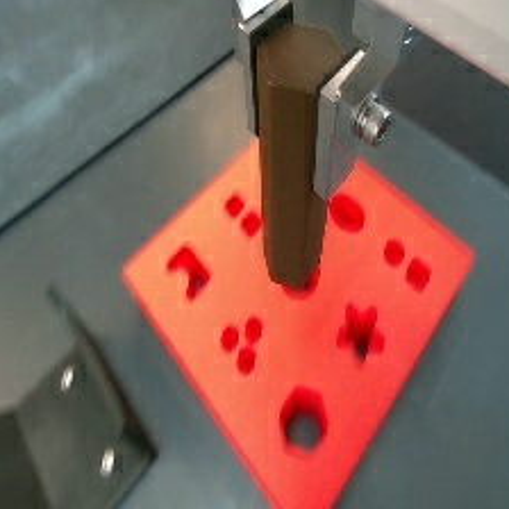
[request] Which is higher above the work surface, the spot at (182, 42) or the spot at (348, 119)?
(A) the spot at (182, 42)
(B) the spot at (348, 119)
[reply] B
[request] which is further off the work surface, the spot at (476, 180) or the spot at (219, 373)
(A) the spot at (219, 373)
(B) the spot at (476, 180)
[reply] A
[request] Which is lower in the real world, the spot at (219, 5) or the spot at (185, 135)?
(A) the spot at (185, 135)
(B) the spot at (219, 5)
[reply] A
